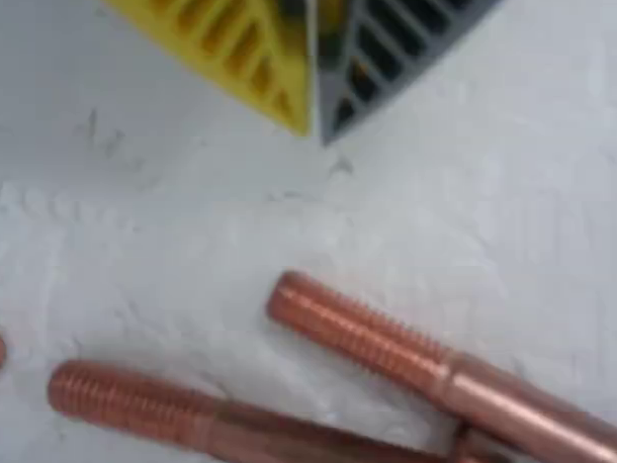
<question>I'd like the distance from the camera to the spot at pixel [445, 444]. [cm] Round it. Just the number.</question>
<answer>14</answer>
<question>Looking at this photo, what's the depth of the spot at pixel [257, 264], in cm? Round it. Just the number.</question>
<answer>14</answer>
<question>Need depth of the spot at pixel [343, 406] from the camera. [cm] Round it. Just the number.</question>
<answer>14</answer>
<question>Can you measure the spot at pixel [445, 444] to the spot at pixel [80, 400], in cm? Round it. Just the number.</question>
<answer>11</answer>
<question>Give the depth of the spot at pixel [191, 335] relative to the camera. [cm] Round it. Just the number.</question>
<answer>14</answer>
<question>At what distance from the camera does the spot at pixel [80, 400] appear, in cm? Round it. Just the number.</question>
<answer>13</answer>
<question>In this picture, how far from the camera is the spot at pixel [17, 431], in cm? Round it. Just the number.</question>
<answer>13</answer>
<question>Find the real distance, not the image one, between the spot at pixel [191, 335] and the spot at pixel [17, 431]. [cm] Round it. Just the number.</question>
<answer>6</answer>
